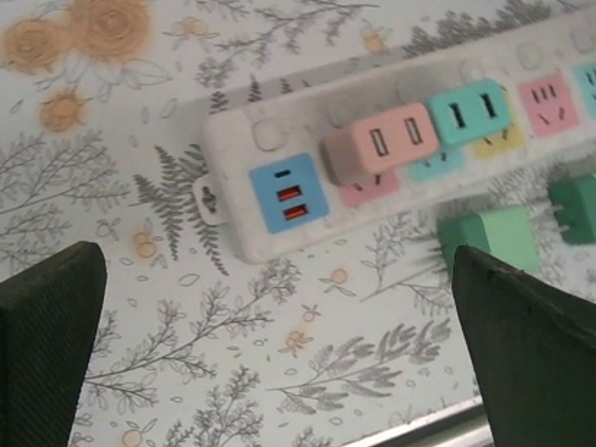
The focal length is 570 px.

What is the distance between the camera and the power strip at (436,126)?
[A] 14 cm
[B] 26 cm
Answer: B
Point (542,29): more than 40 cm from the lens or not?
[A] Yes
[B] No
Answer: B
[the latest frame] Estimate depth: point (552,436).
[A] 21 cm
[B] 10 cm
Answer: B
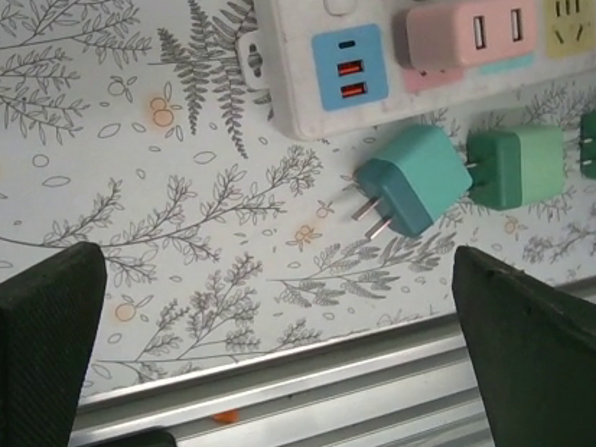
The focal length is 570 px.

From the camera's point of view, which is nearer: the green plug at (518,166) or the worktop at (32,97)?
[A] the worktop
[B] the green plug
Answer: A
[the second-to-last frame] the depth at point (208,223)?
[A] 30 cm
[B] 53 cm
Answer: A
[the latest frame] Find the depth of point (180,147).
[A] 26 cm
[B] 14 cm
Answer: A
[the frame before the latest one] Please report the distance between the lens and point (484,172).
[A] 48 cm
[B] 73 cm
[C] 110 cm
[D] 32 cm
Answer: D
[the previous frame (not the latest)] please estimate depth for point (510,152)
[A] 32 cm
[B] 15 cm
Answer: A
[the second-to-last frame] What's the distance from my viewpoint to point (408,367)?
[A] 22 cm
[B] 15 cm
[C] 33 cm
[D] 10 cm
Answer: C
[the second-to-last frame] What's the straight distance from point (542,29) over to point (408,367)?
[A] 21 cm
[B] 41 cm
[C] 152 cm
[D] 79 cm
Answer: A
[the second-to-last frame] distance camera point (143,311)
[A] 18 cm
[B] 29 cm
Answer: B
